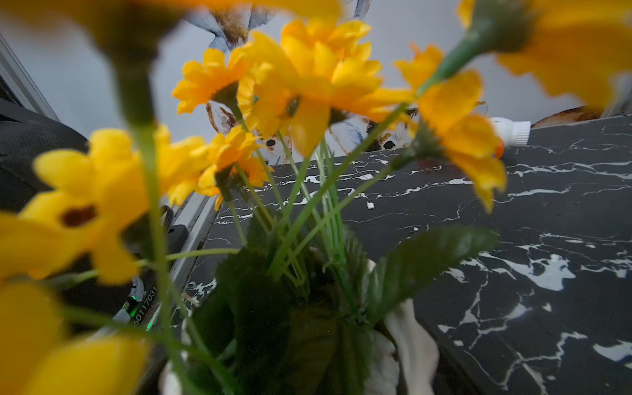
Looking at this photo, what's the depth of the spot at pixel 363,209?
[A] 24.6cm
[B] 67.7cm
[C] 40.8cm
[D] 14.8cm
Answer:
A
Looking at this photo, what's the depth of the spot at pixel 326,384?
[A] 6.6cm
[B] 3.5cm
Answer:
A
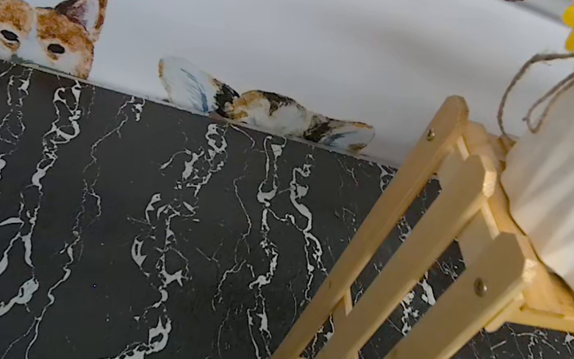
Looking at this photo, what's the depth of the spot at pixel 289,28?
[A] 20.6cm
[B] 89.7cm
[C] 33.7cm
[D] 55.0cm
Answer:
D
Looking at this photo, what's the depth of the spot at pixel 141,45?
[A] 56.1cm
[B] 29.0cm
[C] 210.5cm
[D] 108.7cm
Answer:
A
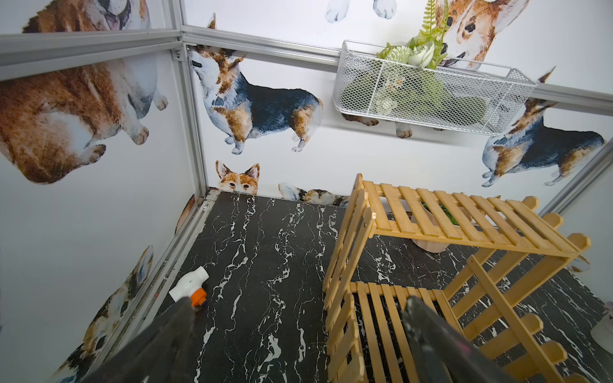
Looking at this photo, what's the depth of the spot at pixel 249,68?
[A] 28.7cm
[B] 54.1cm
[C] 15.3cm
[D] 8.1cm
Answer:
B
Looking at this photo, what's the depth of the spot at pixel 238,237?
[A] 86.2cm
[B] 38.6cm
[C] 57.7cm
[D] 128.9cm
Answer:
C
